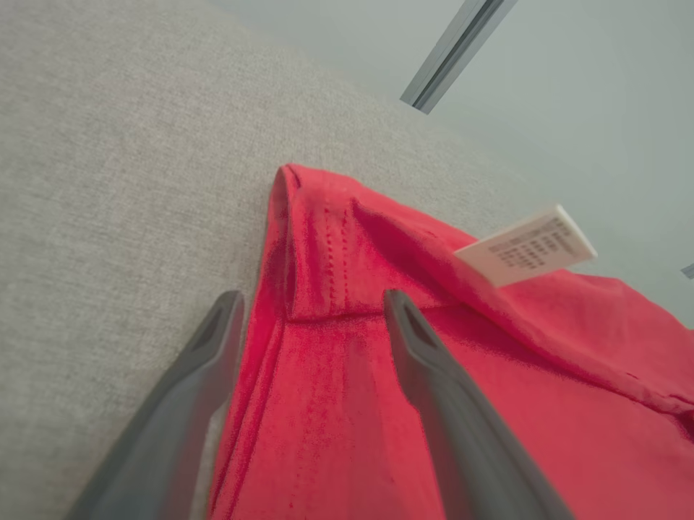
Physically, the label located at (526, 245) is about 3.4 cm in length.
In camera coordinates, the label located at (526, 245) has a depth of 10.4 cm.
